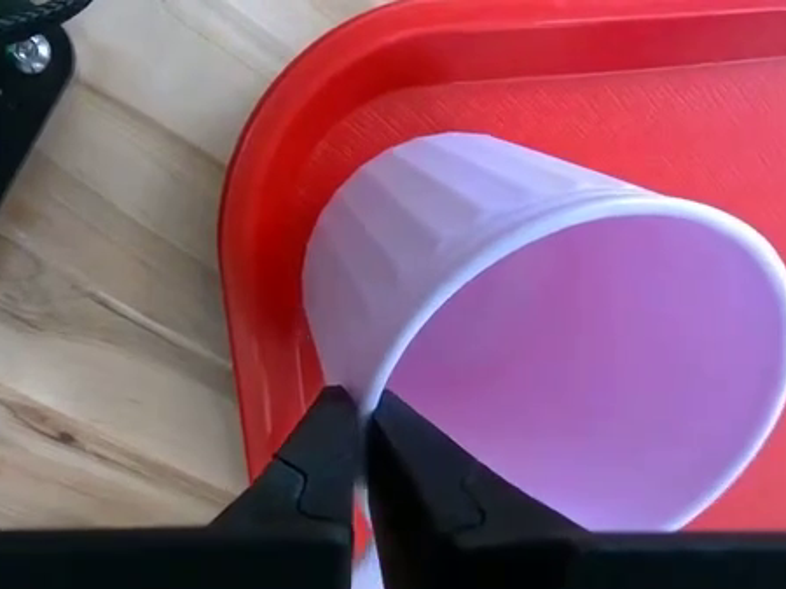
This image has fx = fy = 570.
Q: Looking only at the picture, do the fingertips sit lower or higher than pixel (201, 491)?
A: The fingertips are higher in the picture.
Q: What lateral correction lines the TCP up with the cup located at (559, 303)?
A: Just about 58 mm to the right.
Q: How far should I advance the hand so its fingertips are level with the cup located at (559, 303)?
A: Estimated 52 mm.
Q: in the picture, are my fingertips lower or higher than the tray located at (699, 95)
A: The fingertips are lower in the picture.
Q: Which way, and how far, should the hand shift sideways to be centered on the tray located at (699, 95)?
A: About 124 mm to the right.
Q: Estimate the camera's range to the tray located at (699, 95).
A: Around 194 mm.
